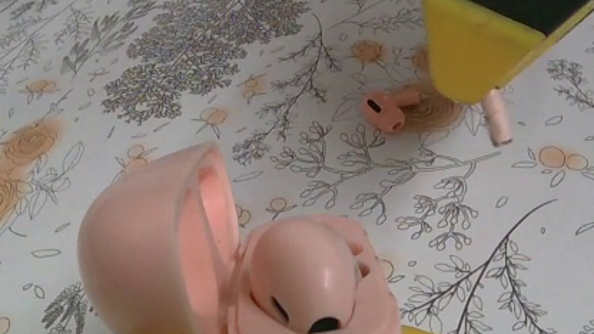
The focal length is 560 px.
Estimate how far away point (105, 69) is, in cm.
33.2
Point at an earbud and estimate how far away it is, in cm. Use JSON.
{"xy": [304, 274], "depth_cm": 6.2}
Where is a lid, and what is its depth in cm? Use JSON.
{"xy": [158, 242], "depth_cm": 5.8}
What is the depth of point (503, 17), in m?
0.141
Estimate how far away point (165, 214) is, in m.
0.059
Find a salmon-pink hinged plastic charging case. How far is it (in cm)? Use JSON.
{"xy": [168, 271], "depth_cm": 5.7}
